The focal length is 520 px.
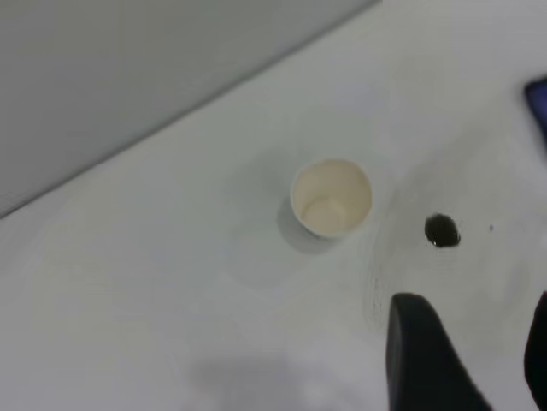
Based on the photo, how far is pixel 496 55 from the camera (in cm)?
73.6

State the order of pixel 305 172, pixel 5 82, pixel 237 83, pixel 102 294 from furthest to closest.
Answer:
pixel 237 83, pixel 102 294, pixel 305 172, pixel 5 82

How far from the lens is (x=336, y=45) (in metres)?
0.747

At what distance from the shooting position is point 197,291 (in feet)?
2.152

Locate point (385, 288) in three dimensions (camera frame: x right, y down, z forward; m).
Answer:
(0.131, 0.095, 0.650)

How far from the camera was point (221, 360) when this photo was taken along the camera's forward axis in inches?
24.88

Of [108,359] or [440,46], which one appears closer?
[108,359]

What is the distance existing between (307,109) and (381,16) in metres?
0.180

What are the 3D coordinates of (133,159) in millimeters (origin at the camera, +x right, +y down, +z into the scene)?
(-196, -70, 707)

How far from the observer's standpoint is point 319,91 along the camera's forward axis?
28.68 inches

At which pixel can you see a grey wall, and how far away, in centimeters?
(129, 68), 59.1 centimeters

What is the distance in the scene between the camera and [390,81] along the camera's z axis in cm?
72.9

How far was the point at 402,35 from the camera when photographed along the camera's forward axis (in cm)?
74.9

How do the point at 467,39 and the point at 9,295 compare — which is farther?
the point at 467,39

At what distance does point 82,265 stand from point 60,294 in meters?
0.044

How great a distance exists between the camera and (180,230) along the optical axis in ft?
2.225

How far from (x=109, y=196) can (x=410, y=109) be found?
421 mm

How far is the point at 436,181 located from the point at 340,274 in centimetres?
17.7
